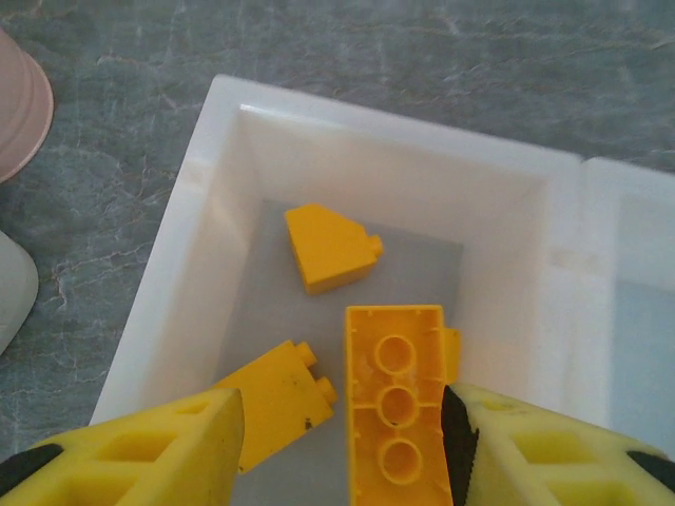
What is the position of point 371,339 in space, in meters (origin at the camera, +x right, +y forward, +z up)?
(0.013, 0.141, -0.029)

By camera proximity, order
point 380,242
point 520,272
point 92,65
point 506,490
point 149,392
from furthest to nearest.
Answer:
point 92,65 → point 380,242 → point 520,272 → point 149,392 → point 506,490

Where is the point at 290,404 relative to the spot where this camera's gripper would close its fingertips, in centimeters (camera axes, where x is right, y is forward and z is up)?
(-1.6, 5.6, -2.0)

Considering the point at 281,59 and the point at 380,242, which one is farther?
the point at 281,59

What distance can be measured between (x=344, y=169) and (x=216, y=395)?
93mm

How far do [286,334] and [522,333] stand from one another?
10.0 cm

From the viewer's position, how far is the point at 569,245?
0.121 metres

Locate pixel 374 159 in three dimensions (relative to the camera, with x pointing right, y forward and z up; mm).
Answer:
(14, 140, 32)

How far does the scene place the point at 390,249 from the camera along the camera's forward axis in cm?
19.7

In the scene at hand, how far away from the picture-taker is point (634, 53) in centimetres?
23.8

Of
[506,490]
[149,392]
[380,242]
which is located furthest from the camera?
[380,242]

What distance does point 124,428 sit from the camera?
72 mm

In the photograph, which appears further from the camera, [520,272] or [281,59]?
[281,59]

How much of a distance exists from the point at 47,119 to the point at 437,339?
0.215m

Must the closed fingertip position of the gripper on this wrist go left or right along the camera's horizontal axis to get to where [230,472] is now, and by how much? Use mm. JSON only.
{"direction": "left", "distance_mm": 23}

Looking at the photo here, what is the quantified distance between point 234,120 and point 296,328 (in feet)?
0.315

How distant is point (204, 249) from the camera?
13.0cm

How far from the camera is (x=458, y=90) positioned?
22.6cm

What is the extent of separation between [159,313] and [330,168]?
0.253 ft

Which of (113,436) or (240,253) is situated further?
(240,253)

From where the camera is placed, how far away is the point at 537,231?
0.417ft

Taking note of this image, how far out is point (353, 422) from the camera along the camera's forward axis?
5.29 inches

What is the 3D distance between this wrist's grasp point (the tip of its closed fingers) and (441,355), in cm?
5.7

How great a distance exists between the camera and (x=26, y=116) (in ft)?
0.639

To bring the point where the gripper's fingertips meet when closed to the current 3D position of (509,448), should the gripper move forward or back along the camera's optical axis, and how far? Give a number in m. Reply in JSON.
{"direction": "back", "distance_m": 0.030}

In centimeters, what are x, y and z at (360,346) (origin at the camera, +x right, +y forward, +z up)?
(0.9, 14.0, -3.1)

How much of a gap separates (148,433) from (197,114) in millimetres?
181
